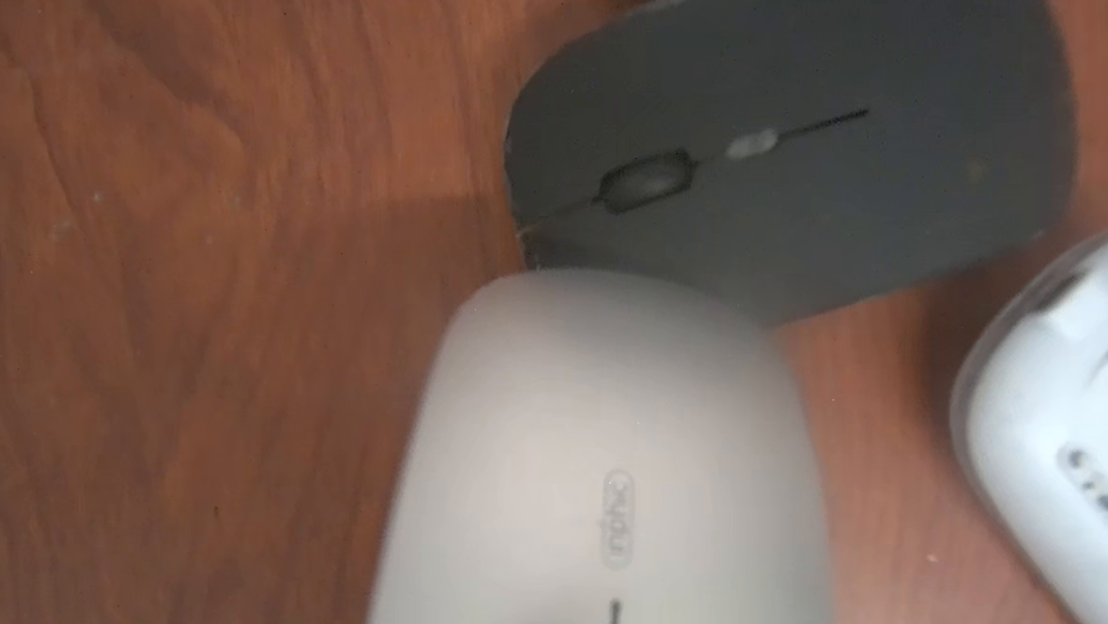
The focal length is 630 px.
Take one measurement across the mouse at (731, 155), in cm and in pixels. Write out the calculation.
True span ≈ 10.5 cm
Endpoints: (514, 218), (1065, 59)
Span in pixels = √((1065 - 514)² + (218 - 59)²) = 573 px
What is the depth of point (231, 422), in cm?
12.9
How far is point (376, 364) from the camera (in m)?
0.129
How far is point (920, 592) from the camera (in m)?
0.138
